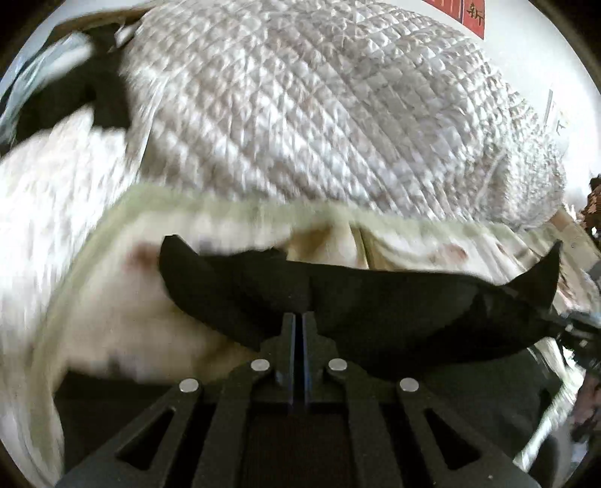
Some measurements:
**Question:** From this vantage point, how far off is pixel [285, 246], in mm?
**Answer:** 307

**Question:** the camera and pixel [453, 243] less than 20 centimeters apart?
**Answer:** no

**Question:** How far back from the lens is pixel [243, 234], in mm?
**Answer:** 311

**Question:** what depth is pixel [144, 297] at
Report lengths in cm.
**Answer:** 19.8

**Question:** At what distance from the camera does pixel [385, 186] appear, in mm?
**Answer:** 416

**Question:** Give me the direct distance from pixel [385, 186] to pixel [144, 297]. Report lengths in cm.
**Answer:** 43.6

